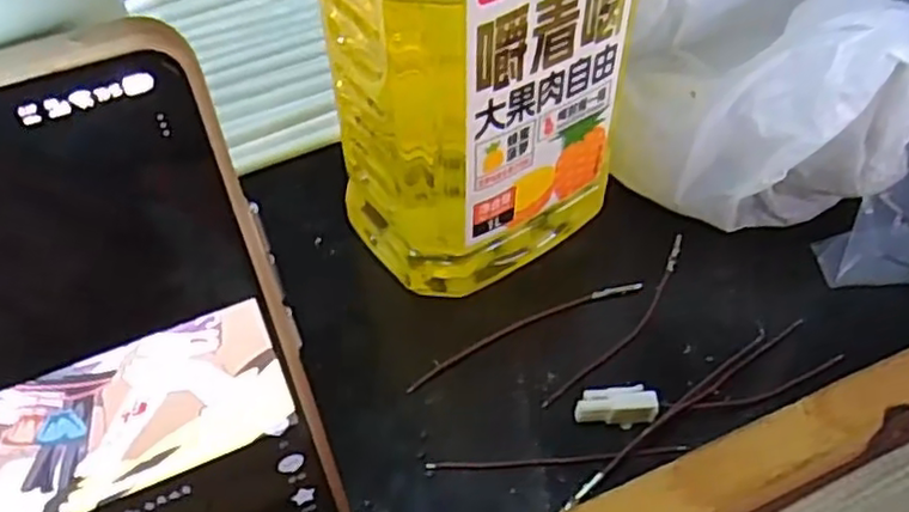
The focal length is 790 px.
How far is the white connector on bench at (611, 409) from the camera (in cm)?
25.9
